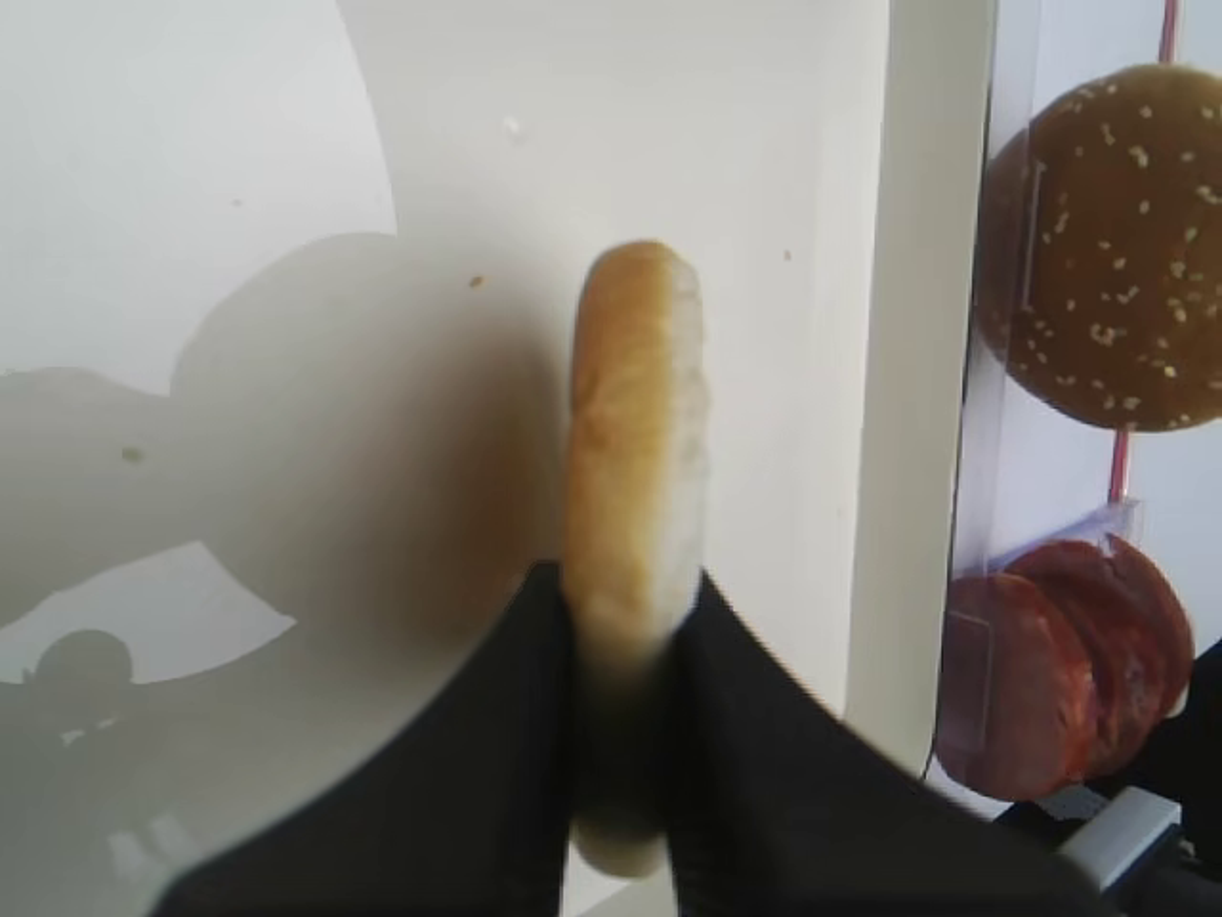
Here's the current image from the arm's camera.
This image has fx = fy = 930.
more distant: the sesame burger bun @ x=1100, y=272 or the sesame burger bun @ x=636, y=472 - the sesame burger bun @ x=1100, y=272
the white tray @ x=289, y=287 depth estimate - 14.9 cm
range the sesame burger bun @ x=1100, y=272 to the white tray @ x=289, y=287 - 18.7 cm
